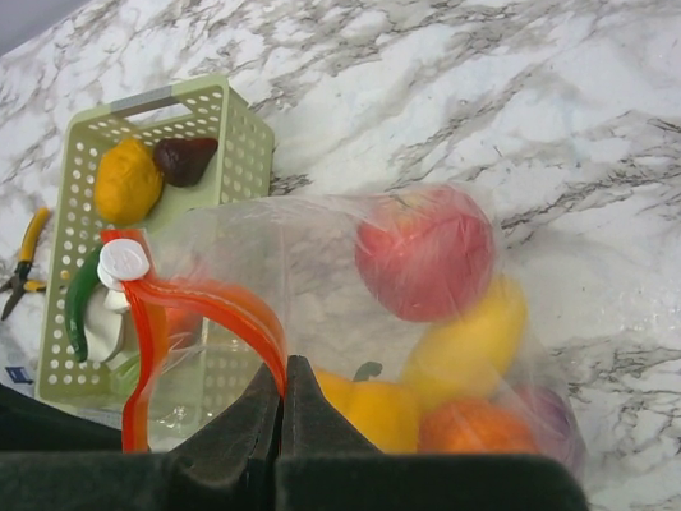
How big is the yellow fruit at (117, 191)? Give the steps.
Physical span: about 7.7 cm
Endpoints: (97, 212), (151, 158)
Span in pixels = sqrt((151 - 97)^2 + (212 - 158)^2) = 76 px
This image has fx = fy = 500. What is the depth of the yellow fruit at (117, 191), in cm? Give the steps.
Distance from the camera = focal length * physical span / span in pixels = 500 * 7.7 / 76 = 50.7 cm
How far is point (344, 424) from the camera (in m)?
0.093
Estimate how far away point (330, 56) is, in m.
0.462
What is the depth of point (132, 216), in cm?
51.2
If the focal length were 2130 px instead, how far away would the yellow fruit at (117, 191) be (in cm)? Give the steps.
Distance from the camera = focal length * physical span / span in pixels = 2130 * 7.7 / 76 = 215.8 cm
